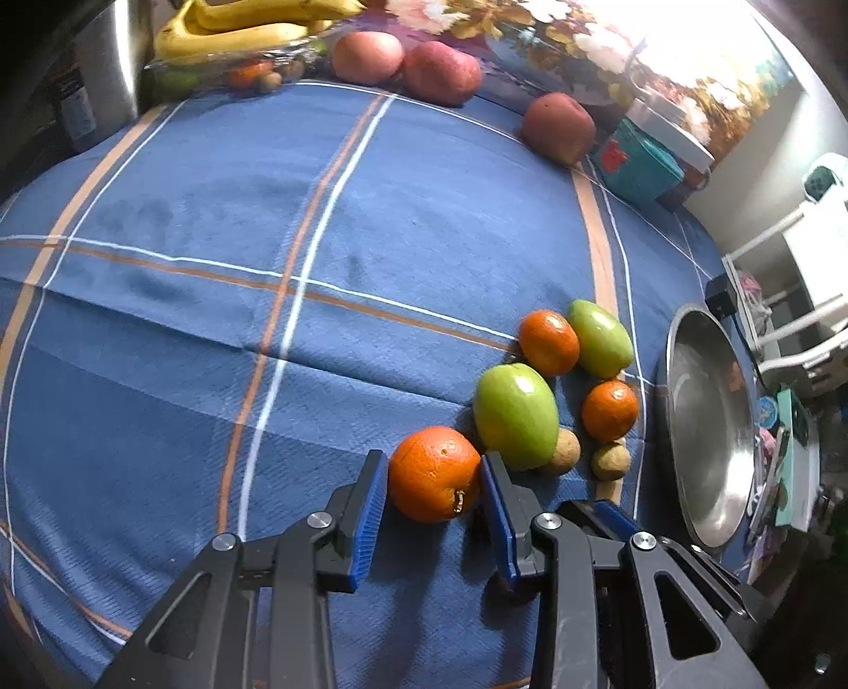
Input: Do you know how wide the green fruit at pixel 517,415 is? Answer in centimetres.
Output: That'd be about 3.7 cm.
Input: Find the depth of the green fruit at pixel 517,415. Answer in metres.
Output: That's 0.134 m.
